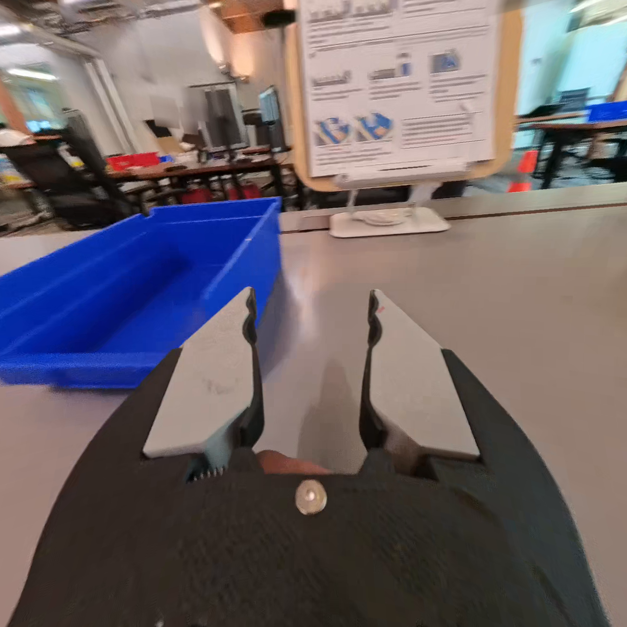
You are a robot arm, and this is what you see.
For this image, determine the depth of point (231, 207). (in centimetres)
It's 40.8 centimetres away.
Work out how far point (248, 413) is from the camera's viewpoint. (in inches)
The depth is 2.8 inches.
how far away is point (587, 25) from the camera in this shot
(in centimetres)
Point (587, 25) sits about 437.9 centimetres away.
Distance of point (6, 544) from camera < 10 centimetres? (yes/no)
No
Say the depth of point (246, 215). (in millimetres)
Around 412 millimetres.
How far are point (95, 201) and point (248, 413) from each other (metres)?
I get 2.929 metres.
